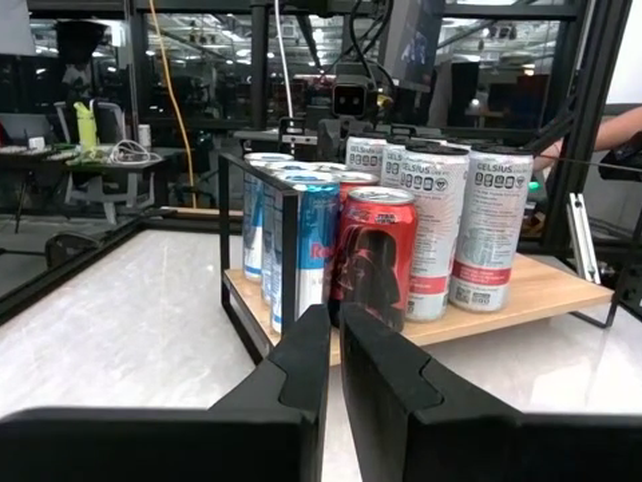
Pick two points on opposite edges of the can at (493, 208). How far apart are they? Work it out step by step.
Actual size ≈ 15.8 cm
Edges: (478, 311), (503, 146)
Apparent size = sqrt((503 - 478)^2 + (311 - 146)^2) = 167 px
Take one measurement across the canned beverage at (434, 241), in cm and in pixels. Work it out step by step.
Actual size ≈ 15.6 cm
Edges: (434, 145), (434, 319)
Apparent size = 319 - 145 = 174 px
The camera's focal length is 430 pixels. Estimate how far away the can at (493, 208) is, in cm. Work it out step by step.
Distance from the camera = focal length * actual size / apparent size = 430 * 15.8 / 167 = 40.7 cm
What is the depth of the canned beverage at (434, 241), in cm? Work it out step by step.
Distance from the camera = focal length * actual size / apparent size = 430 * 15.6 / 174 = 38.6 cm
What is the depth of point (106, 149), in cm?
219.0
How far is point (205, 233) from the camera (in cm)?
77.3
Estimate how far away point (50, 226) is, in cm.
343.7
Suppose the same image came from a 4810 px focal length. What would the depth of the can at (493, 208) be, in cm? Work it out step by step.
Distance from the camera = focal length * actual size / apparent size = 4810 * 15.8 / 167 = 455.1 cm
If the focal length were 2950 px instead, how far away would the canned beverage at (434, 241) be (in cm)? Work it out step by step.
Distance from the camera = focal length * actual size / apparent size = 2950 * 15.6 / 174 = 264.5 cm
